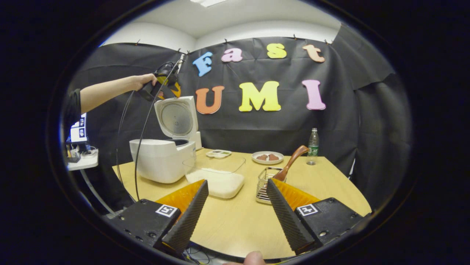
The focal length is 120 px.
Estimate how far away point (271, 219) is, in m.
0.21
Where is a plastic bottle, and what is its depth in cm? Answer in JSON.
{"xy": [312, 144], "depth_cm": 56.0}
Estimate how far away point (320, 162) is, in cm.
57.9
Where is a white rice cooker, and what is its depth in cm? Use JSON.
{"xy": [161, 160], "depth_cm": 33.2}
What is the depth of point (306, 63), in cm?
75.4
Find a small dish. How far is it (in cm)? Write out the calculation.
Pixel: (218, 153)
Endpoints: (206, 154), (231, 154)
Size in pixels = 231 − 206 = 25 px
Actual size ≈ 18.6 cm
Depth = focal length × actual size / size in pixels = 120 × 18.6 / 25 = 89.3 cm
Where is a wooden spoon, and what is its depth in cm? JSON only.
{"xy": [292, 161], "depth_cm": 32.4}
